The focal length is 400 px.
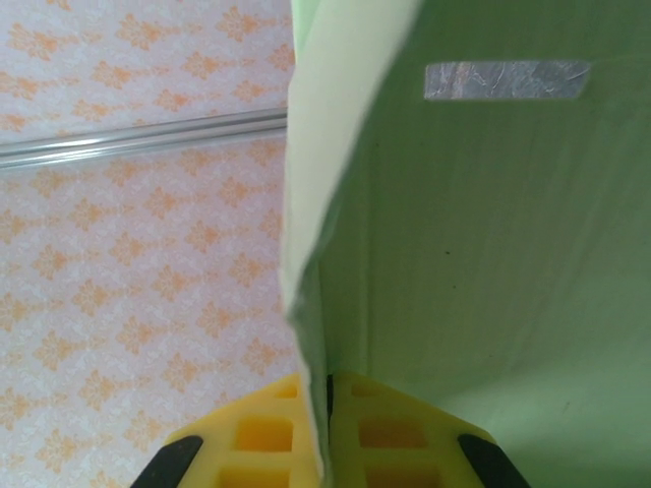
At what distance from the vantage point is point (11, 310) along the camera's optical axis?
615 mm

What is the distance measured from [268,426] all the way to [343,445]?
0.053 ft

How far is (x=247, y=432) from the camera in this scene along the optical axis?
0.068m

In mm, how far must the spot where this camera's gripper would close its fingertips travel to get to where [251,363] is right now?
569

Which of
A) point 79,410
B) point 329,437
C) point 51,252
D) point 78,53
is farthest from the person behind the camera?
point 51,252

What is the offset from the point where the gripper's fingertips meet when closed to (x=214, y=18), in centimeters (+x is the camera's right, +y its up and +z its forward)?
(-14.7, 31.6, 40.6)

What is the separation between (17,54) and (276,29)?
1.064 feet

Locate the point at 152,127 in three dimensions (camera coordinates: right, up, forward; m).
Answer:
(-0.307, 0.196, 0.684)

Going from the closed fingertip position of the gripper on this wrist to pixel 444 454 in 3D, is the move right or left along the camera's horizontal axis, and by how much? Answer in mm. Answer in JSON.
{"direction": "right", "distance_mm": 16}

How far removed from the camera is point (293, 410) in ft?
0.233

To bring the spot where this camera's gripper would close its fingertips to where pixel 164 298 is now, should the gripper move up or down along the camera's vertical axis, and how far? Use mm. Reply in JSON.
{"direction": "down", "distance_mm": 58}

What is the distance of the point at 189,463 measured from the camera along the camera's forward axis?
0.183ft

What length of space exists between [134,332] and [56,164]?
328 mm

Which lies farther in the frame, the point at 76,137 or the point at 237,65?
the point at 76,137

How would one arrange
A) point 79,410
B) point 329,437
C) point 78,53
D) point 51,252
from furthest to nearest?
1. point 51,252
2. point 79,410
3. point 78,53
4. point 329,437

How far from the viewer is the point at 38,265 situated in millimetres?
637

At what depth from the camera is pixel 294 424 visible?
0.225 feet

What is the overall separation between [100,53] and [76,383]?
47.7 centimetres

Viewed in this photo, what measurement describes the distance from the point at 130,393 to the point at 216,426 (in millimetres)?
637

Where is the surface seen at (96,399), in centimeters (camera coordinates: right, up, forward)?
(-35.2, -23.9, 59.3)

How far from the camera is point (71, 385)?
0.595 metres

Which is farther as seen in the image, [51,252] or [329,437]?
[51,252]

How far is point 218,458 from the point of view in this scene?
57 mm

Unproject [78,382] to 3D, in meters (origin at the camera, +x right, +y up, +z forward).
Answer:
(-0.380, -0.216, 0.597)

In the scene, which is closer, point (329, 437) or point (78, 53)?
point (329, 437)

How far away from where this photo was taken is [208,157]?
711 millimetres

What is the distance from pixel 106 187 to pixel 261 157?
27.2 centimetres
